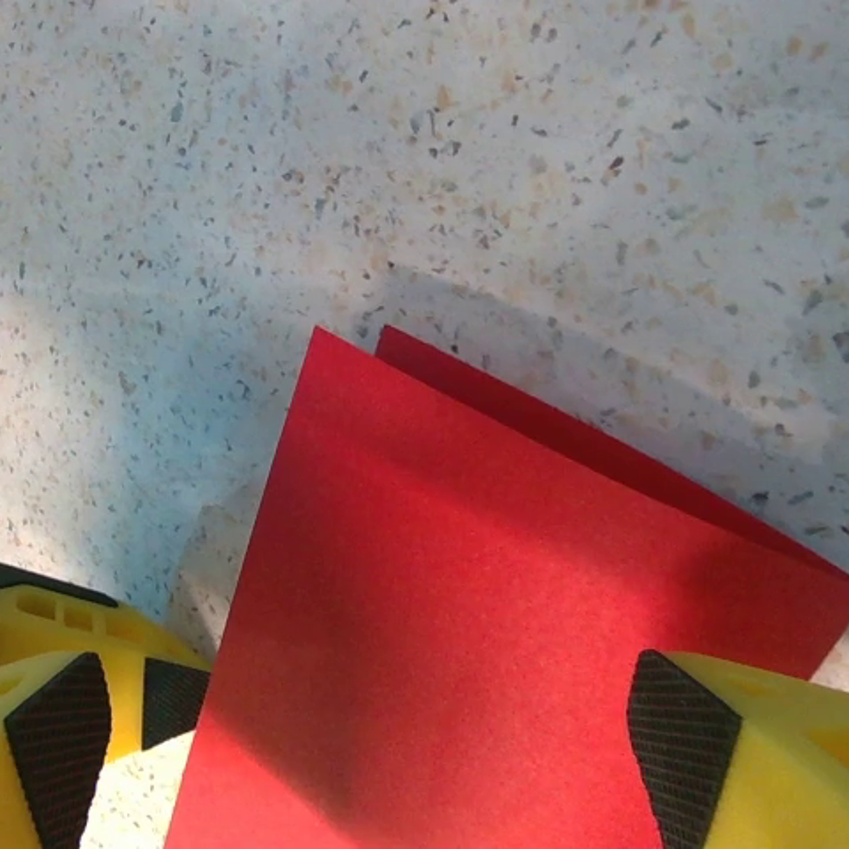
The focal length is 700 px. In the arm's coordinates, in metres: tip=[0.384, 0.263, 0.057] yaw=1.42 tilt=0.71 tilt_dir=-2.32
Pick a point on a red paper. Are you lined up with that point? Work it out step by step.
Red paper: pixel (455, 591)
Where the gripper would land if it went straight down: (490, 608)
Gap right in the picture ≈ -0.007 m
Gap up in the picture ≈ 0.002 m
Picture right, in the arm's axes = (cos(yaw), sin(yaw)) = (cos(1.42), sin(1.42)) = (0.150, 0.989)
Picture up, in the arm's axes = (-sin(yaw), cos(yaw)) = (-0.989, 0.150)
Move = gap right × picture right + gap up × picture up = -0.007 × (0.150, 0.989) + 0.002 × (-0.989, 0.150) = (-0.003, -0.007) m
Target = tip + move = (0.384, 0.263) + (-0.003, -0.007) = (0.381, 0.256) m
Length of the move = √((-0.003)² + (-0.007)²) = 0.008 m
Lined up (within 0.02 m)? 0.008 < 0.02, so yes
